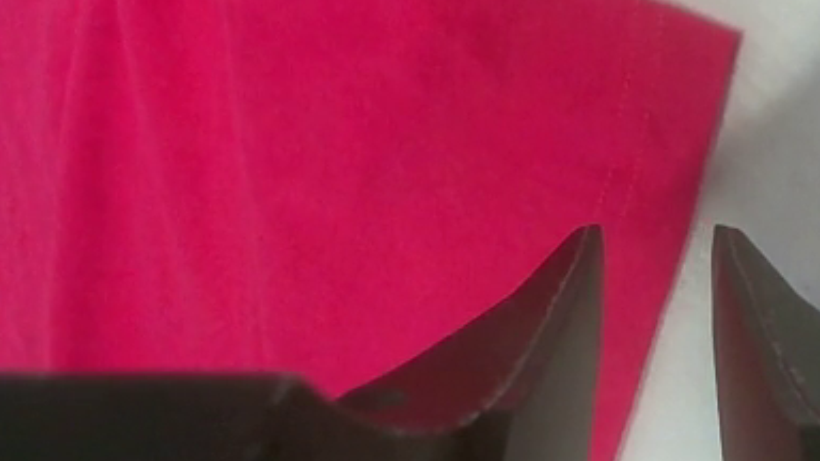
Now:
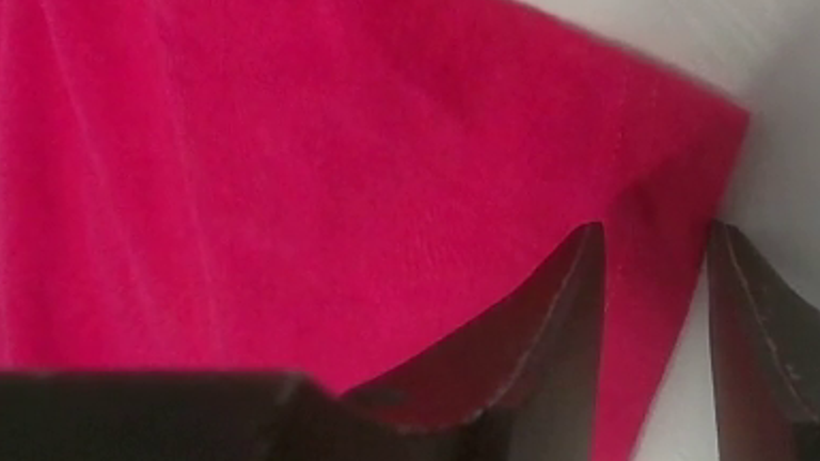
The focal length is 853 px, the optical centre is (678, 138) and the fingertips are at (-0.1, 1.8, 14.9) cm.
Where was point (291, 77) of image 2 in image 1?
[344, 43]
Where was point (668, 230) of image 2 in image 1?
[673, 146]
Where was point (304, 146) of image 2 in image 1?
[352, 107]
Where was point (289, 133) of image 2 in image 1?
[339, 95]
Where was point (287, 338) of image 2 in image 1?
[324, 300]
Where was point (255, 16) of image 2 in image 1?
out of view
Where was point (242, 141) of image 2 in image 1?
[296, 107]
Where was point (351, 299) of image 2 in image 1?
[386, 257]
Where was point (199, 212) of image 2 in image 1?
[250, 179]
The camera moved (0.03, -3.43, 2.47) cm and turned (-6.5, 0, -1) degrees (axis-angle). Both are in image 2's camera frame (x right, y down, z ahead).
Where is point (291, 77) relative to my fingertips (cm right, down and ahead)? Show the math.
Match in image 1: (344, 43)
Lens distortion: small
Without the rotation = (344, 43) rotated by (6.5, 0, 1) degrees = (340, -63)
Disparity in y = -63 − 77 = -140 px
Pixels from centre = -63 − 138 = -201 px
Depth = (focal length × move down − pixels from centre × move ahead) / disparity = (853 × (-3.43) − (-201) × 2.47) / (-140) = (-2925.79 − (-496.47)) / (-140) = -2429.32 / (-140) = 17.4 cm
Right of the camera = (x − centre x) × depth / focal length = (291 − 678) × 17.4 / 853 = -7.9 cm
Down from the camera = (y − centre y) × depth / focal length = (77 − 138) × 17.4 / 853 = -1.2 cm
Offset = (right, down, depth) − fingertips = (-7.9, -1.2, 17.4) − (-0.1, 1.8, 14.9) = (-7.8, -3.0, 2.5) cm
Between the fingers? no
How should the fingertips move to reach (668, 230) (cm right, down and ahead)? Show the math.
Match in image 1: (673, 146)
Lens distortion: small
Without the rotation = (673, 146) rotated by (6.5, 0, 1) degrees = (674, 49)
Disparity in y = 49 − 230 = -181 px
Pixels from centre = 49 − 138 = -89 px
Depth = (focal length × move down − pixels from centre × move ahead) / disparity = (853 × (-3.43) − (-89) × 2.47) / (-181) = (-2925.79 − (-219.83)) / (-181) = -2705.96 / (-181) = 15.0 cm
Right of the camera = (x − centre x) × depth / focal length = (668 − 678) × 15.0 / 853 = -0.2 cm
Down from the camera = (y − centre y) × depth / focal length = (230 − 138) × 15.0 / 853 = 1.6 cm
Offset = (right, down, depth) − fingertips = (-0.2, 1.6, 15.0) − (-0.1, 1.8, 14.9) = (-0.1, -0.2, 0.1) cm
Between the fingers? yes
